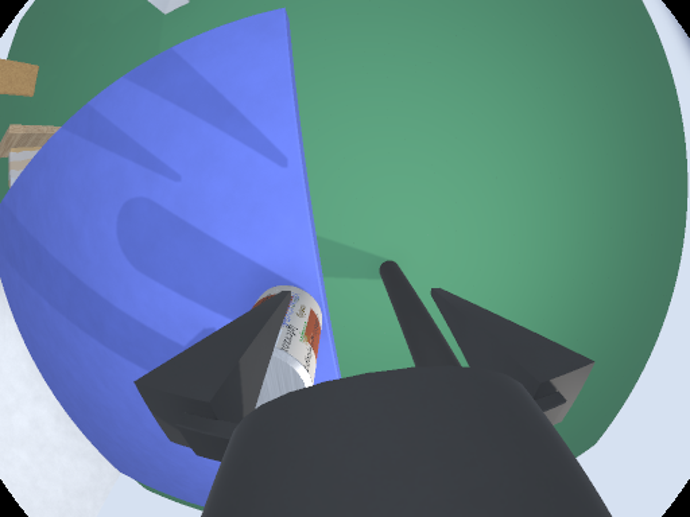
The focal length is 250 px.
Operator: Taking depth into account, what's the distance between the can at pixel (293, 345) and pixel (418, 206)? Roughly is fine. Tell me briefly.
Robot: roughly 0.96 m
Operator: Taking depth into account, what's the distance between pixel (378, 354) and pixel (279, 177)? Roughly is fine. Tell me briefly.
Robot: roughly 1.18 m
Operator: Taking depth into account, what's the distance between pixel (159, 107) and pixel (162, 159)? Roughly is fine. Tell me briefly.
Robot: roughly 0.07 m
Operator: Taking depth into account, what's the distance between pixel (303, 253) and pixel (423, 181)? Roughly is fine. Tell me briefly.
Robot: roughly 0.89 m
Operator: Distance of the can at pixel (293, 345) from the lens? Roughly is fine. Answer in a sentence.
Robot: That's 0.17 m.
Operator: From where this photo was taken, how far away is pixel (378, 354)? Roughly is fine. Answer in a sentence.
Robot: The camera is 1.23 m from pixel (378, 354).
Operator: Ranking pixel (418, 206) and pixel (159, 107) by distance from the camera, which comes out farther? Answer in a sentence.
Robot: Pixel (418, 206) is the more distant one.
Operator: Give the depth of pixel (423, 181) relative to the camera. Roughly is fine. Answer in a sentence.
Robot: It's 0.99 m away.
